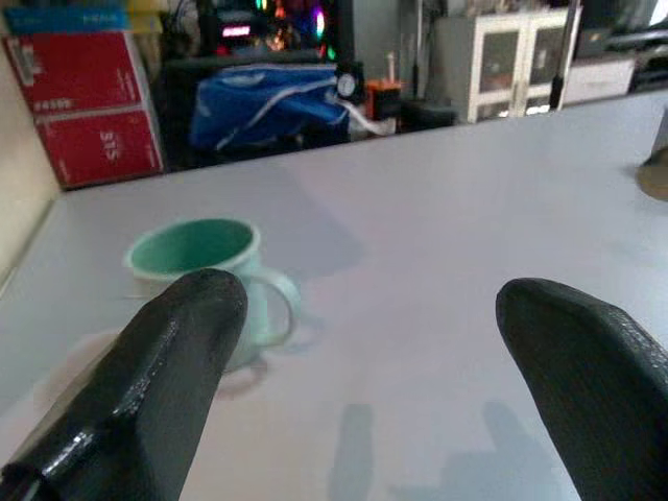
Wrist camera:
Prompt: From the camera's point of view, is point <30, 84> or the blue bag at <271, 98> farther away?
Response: the blue bag at <271, 98>

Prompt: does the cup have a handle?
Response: yes, it does

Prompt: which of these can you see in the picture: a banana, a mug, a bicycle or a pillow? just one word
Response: mug

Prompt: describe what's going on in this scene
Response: two black gripper fingers reach over a light, shiny tabletop with a pale green mug on the left. behind it there are red boxes, a bundle of blue material and some colorful lights. a white cabinet with glass doors stands further back.

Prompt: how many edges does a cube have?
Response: 12 edges

